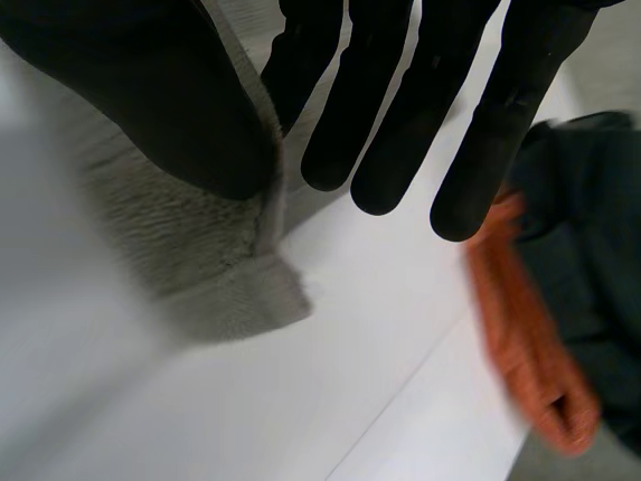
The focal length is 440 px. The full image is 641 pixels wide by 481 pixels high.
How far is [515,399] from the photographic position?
1.155ft

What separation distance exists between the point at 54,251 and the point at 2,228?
0.018 metres

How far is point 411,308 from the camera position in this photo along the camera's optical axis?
0.954ft

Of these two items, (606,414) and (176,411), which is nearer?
(176,411)

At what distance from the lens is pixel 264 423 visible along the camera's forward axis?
212 mm

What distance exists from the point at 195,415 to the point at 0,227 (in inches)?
4.21

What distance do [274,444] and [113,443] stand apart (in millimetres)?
75

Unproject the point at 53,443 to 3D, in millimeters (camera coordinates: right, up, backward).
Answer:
(-96, -73, -158)

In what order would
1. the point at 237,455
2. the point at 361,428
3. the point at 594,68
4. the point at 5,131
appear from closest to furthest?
the point at 5,131
the point at 237,455
the point at 361,428
the point at 594,68

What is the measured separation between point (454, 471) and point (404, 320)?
11.0 centimetres

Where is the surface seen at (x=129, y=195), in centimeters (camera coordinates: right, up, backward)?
(-8.0, 1.9, -18.3)

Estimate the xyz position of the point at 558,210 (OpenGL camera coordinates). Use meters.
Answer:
(0.163, 0.020, -0.300)

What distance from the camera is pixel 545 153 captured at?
314mm

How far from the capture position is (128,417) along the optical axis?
17.6 centimetres

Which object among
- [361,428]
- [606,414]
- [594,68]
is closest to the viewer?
[361,428]

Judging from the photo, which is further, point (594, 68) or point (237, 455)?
point (594, 68)

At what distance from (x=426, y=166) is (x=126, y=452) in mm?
255

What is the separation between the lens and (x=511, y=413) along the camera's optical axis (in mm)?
352

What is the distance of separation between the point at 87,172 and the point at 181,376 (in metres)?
0.093

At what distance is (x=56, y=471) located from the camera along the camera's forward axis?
0.158 meters

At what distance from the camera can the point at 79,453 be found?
6.44 inches

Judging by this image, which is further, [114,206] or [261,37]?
[261,37]

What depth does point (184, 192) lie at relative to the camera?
19.3 cm
